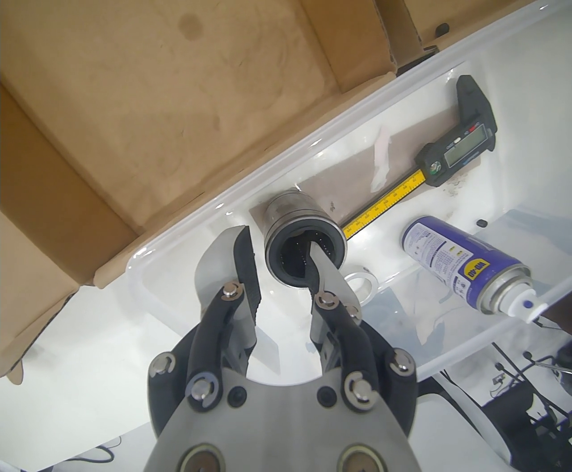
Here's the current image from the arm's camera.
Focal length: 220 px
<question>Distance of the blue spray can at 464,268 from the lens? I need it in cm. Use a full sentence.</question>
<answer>Relative to the camera, the blue spray can at 464,268 sits at a depth of 14.9 cm.</answer>
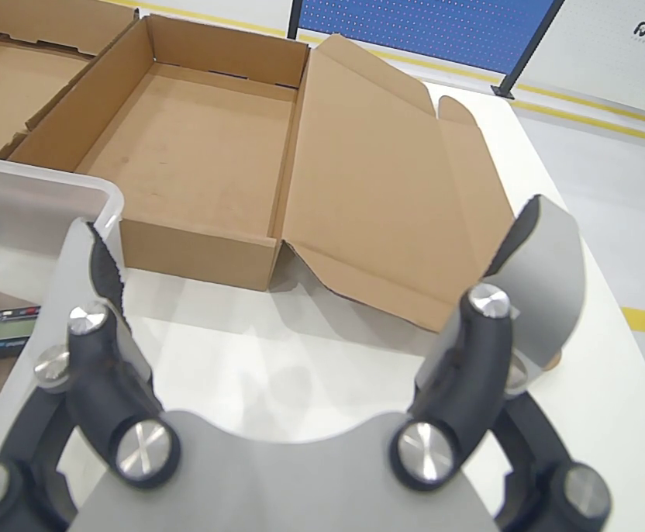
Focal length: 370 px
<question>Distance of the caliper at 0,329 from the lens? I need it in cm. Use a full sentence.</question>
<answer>Relative to the camera, the caliper at 0,329 sits at a depth of 22.8 cm.</answer>
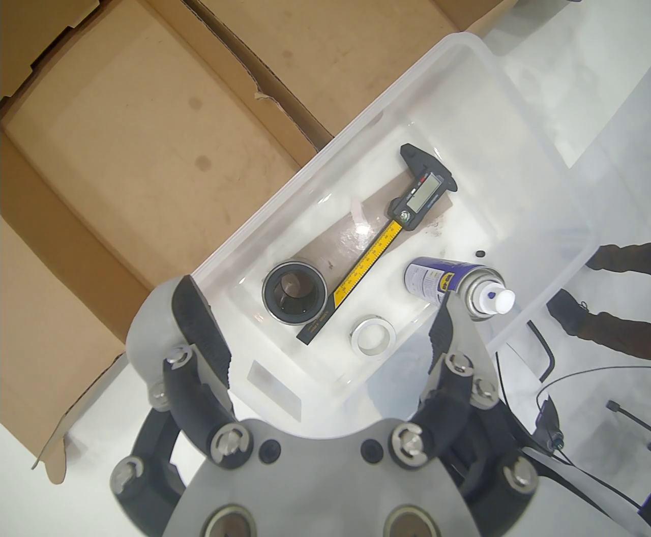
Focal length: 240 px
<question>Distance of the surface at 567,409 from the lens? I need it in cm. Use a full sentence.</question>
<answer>Relative to the camera, the surface at 567,409 sits at a depth of 109.3 cm.</answer>
